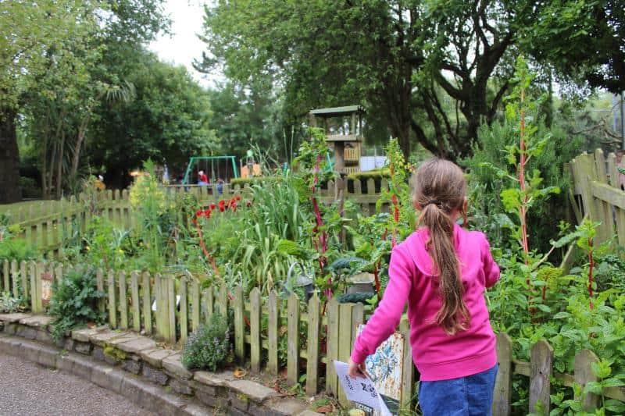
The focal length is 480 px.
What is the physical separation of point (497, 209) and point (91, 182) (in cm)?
667

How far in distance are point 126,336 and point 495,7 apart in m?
11.9

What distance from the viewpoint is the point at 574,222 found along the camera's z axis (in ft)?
12.7

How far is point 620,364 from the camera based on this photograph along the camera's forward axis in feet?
5.60

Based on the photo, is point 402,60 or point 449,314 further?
point 402,60

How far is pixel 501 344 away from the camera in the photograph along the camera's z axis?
6.46ft

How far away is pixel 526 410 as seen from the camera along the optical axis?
2031 millimetres

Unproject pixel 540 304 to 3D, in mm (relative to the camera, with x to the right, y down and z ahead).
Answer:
(1034, 436, 2158)

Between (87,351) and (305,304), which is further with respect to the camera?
(87,351)

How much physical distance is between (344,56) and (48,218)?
27.8 ft

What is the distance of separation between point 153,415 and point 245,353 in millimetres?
780

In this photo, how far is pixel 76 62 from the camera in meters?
11.0

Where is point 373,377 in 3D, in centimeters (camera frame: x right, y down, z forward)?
(31, 87, 243)

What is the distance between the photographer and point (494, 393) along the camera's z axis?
205 cm

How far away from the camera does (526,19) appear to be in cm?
898

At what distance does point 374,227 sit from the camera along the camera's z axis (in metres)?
3.06

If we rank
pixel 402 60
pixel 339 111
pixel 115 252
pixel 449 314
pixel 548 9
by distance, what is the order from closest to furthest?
pixel 449 314
pixel 115 252
pixel 548 9
pixel 339 111
pixel 402 60

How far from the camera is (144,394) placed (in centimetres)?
339

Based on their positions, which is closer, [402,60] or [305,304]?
[305,304]

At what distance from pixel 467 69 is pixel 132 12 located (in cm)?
1432

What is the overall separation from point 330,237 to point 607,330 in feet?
8.90

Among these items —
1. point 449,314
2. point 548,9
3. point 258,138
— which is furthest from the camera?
point 258,138

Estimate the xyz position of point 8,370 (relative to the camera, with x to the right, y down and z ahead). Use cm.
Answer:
(-265, 142, 414)
